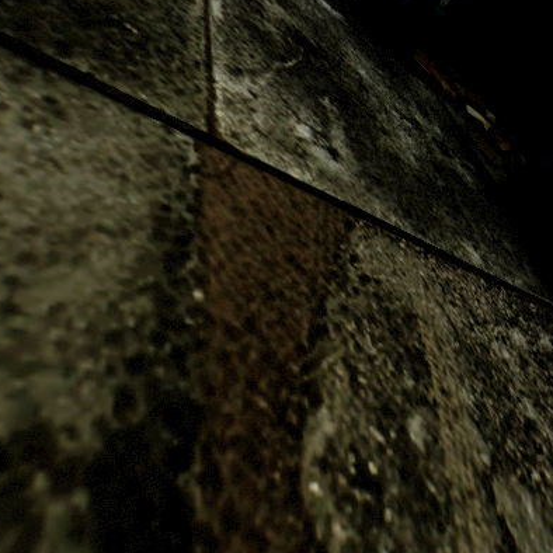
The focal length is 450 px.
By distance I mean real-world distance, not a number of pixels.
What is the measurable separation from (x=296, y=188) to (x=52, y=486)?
5.89ft

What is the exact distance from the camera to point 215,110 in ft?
7.92

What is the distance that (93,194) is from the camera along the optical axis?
5.30 ft

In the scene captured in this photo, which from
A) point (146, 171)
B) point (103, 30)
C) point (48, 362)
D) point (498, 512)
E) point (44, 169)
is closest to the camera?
point (48, 362)

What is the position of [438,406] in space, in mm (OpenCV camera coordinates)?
(796, 626, 2185)

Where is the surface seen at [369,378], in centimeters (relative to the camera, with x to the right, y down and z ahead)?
(42, 44, 199)

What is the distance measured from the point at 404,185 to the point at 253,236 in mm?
2025

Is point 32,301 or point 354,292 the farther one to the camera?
point 354,292

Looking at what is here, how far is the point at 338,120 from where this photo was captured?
3.48 m

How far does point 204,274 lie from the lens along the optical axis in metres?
1.73

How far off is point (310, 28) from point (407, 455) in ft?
13.7

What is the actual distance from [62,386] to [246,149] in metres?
1.55

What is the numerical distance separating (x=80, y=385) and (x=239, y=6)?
132 inches

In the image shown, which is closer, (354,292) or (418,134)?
(354,292)

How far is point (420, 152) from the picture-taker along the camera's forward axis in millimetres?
4405

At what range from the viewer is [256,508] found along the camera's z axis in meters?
1.36

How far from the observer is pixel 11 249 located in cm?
134

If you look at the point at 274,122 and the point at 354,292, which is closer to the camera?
the point at 354,292

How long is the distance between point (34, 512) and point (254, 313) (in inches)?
35.9

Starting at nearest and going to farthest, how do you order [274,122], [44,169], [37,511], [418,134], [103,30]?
[37,511] → [44,169] → [103,30] → [274,122] → [418,134]

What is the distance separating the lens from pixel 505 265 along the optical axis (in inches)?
161

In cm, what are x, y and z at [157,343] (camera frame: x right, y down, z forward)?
(-36, 20, 146)

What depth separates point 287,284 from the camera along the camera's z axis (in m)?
1.99
